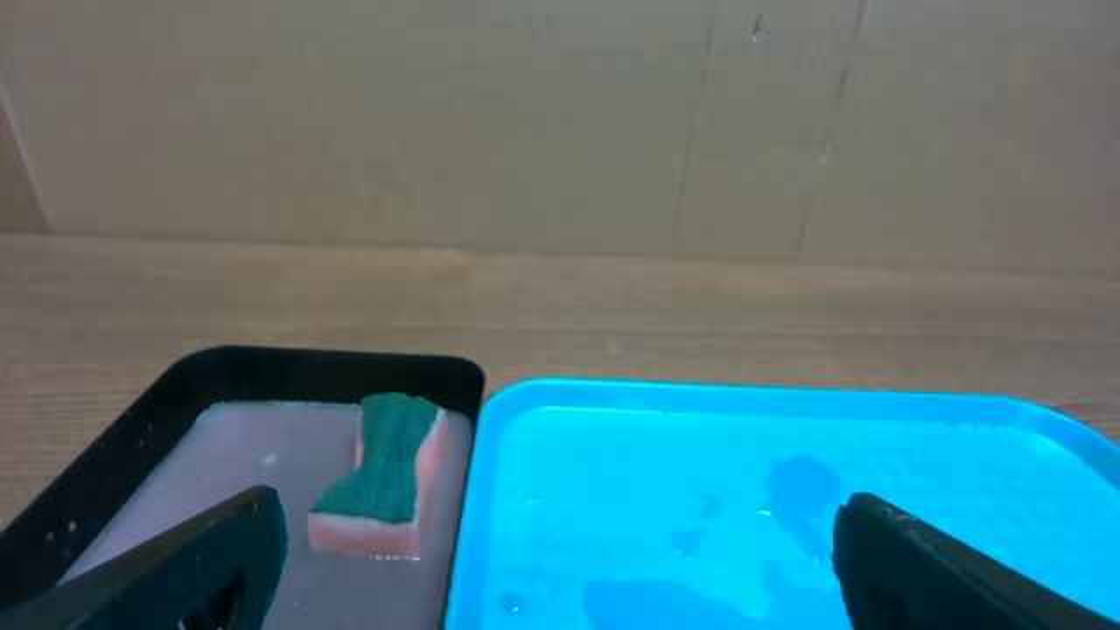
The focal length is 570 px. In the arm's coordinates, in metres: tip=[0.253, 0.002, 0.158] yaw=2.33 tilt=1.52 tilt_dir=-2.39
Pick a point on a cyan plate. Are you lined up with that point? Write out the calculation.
Cyan plate: pixel (658, 490)
Where the gripper would land if lowered straight down: below the image
Gap right in the image ≈ 0.069 m
Gap up in the image ≈ 0.169 m
Image right, in the arm's axes = (cos(yaw), sin(yaw)) = (cos(2.33), sin(2.33)) = (-0.688, 0.725)
Image up, in the arm's axes = (-sin(yaw), cos(yaw)) = (-0.725, -0.688)
Move = gap right × image right + gap up × image up = 0.069 × (-0.688, 0.725) + 0.169 × (-0.725, -0.688) = (-0.170, -0.066) m
Goal = tip + move = (0.253, 0.002) + (-0.170, -0.066) = (0.083, -0.064) m
Distance to move = √((-0.170)² + (-0.066)²) = 0.182 m
Lined up (within 0.02 m)? 0.182 ≥ 0.02, so no
